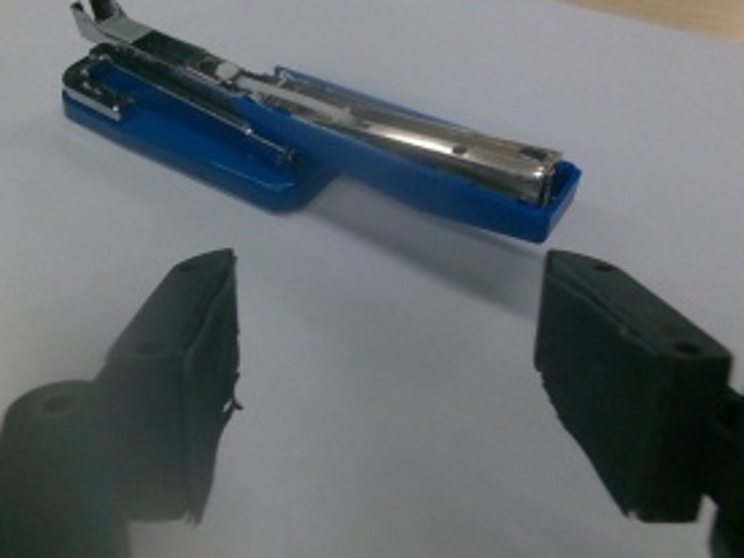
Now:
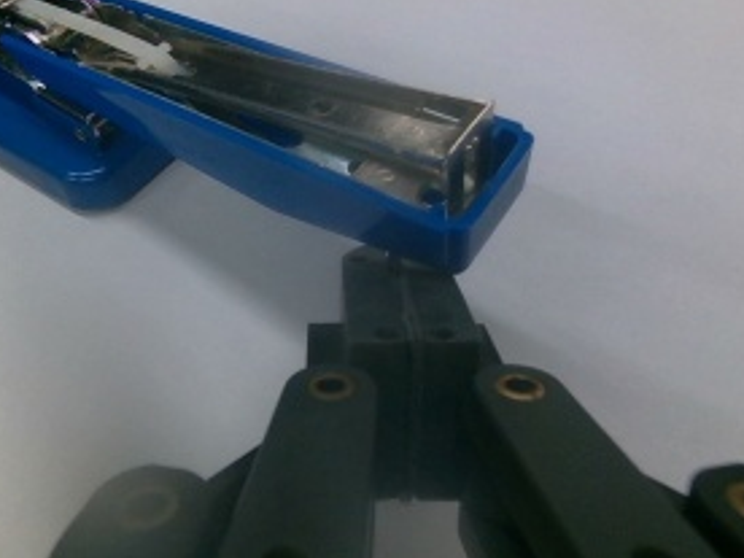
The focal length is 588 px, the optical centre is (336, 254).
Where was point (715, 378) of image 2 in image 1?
[729, 303]
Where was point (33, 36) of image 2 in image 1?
[252, 97]
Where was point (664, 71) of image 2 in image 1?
[677, 112]
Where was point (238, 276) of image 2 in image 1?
[389, 249]
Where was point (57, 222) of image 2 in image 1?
[258, 220]
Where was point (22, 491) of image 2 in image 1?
[268, 374]
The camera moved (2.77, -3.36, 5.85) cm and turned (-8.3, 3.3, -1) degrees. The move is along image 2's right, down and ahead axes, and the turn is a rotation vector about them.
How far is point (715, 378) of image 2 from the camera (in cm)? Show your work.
Match in image 1: (729, 303)
Lens distortion: small
Corrected for the turn = (729, 303) rotated by (8.3, -3.3, 1) degrees = (681, 224)
Disparity in y = 224 - 378 = -154 px
Pixels from centre = 224 - 254 = -30 px
Depth = (focal length * move down - pixels from centre * move ahead) / disparity = (588 * (-3.36) - (-30) * 5.85) / (-154) = (-1975.68 - (-175.5)) / (-154) = -1800.18 / (-154) = 11.7 cm
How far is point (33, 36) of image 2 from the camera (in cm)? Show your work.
Match in image 1: (252, 97)
Lens distortion: small
Corrected for the turn = (252, 97) rotated by (8.3, -3.3, 1) degrees = (215, -3)
Disparity in x = 215 - 33 = 182 px
Pixels from centre = 215 - 336 = -121 px
Depth = (focal length * move right - pixels from centre * move ahead) / disparity = (588 * 2.77 - (-121) * 5.85) / 182 = (1628.76 - (-707.85)) / 182 = 2336.61 / 182 = 12.8 cm
